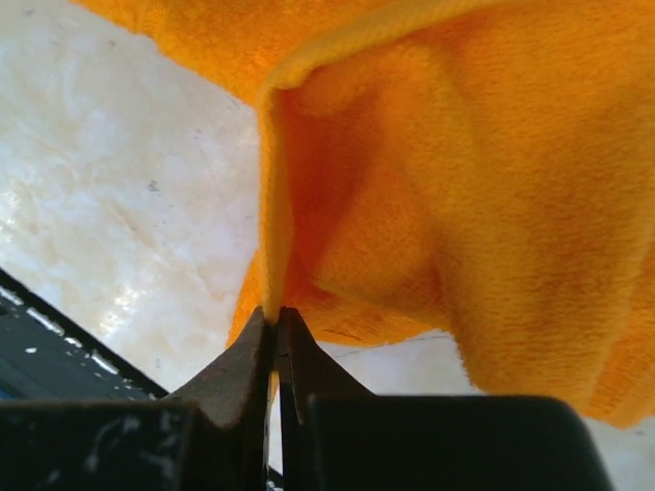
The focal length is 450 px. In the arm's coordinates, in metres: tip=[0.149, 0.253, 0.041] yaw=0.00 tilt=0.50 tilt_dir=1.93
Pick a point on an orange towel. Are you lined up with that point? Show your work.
Orange towel: pixel (497, 153)
Going straight down, the gripper lands at: (295, 274)
Error right in the picture ≈ 0.059 m
Error up in the picture ≈ 0.055 m
Picture right, in the arm's axes = (cos(yaw), sin(yaw)) = (cos(0.00), sin(0.00)) = (1.000, 0.000)
Picture up, in the arm's axes = (-sin(yaw), cos(yaw)) = (0.000, 1.000)
Move = error right · picture right + error up · picture up = 0.059 · (1.000, 0.000) + 0.055 · (0.000, 1.000) = (0.059, 0.055) m
Target = tip + move = (0.149, 0.253) + (0.059, 0.055) = (0.208, 0.308) m
Length of the move = √(0.059² + 0.055²) = 0.081 m
Lined up (within 0.02 m)? 0.081 ≥ 0.02, so no
